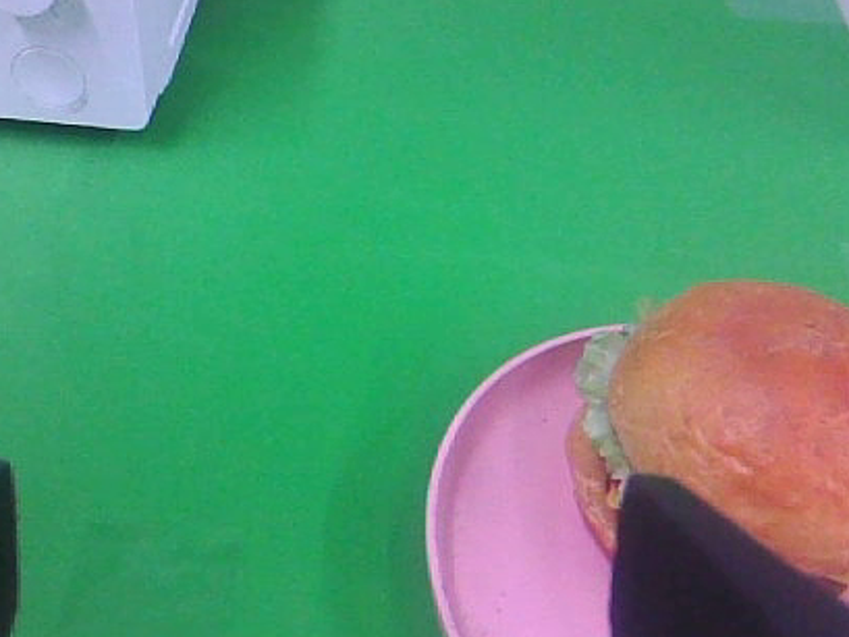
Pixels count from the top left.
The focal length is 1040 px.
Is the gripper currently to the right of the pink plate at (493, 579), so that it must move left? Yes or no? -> No.
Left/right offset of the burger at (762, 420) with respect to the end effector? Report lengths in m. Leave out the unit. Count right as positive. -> 0.130
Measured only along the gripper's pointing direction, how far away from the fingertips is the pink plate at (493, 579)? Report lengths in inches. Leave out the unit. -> 7.9
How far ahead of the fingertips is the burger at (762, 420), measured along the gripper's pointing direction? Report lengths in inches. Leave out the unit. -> 6.5
